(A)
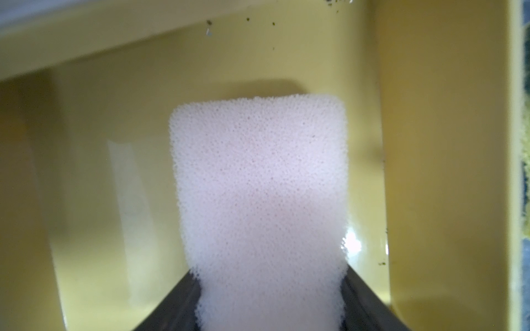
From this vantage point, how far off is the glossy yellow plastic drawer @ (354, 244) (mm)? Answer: 108 mm
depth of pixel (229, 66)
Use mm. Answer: 99 mm
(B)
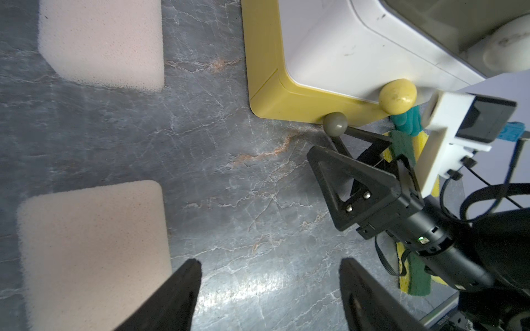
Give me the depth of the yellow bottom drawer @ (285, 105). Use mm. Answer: 184 mm
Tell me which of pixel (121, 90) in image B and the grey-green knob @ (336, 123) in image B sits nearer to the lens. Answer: Pixel (121, 90) in image B
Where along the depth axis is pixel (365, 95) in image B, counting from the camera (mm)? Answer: 178 mm
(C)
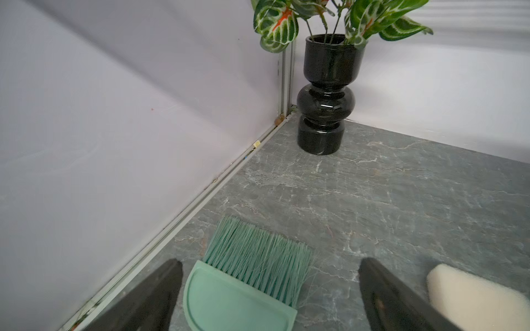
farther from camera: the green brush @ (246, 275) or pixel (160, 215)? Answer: Pixel (160, 215)
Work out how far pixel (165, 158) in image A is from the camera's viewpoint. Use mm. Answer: 104 mm
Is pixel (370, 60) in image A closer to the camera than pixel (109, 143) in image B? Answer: Yes
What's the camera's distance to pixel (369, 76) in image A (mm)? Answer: 101 mm
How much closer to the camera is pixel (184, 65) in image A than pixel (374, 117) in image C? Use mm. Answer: 350 mm
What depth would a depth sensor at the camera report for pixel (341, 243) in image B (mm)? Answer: 258 mm
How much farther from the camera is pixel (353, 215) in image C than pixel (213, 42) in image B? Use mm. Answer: 66 mm
